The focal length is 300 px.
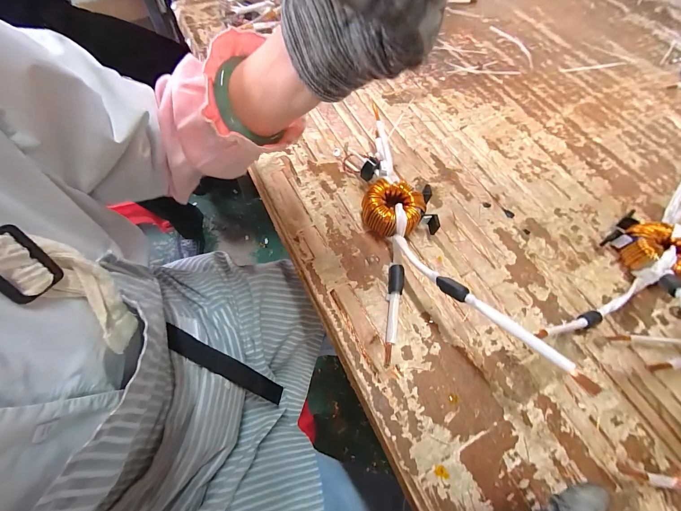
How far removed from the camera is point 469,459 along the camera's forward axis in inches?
10.31

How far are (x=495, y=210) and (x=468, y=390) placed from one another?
234 millimetres

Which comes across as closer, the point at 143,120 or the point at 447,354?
the point at 143,120

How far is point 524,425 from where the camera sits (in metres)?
0.276

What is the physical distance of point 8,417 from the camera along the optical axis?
0.496 ft

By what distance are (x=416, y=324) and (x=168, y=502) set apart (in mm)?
325

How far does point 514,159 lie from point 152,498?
23.96 inches

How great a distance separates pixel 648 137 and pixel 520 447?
1.742ft

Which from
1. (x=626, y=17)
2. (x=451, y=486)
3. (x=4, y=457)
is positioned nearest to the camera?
(x=4, y=457)

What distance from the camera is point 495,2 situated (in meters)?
0.653

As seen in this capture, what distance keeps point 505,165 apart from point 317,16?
369 mm

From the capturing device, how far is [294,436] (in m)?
0.452

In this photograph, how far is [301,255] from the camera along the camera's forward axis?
1.136ft

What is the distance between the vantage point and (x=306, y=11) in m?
0.163

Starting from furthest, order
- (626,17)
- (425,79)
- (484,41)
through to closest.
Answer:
(626,17)
(484,41)
(425,79)

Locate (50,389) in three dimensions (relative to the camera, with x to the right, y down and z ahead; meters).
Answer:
(-0.169, 0.078, 0.172)

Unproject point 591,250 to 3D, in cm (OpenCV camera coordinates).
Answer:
(31.5, -0.6, 37.0)

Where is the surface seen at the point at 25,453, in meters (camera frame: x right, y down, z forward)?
(-0.171, 0.107, 0.160)

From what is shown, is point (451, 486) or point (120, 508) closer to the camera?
point (451, 486)

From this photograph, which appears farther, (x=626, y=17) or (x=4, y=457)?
(x=626, y=17)

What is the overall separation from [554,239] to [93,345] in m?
0.477

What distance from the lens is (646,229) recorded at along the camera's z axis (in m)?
0.348

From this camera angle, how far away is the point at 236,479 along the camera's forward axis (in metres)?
0.355
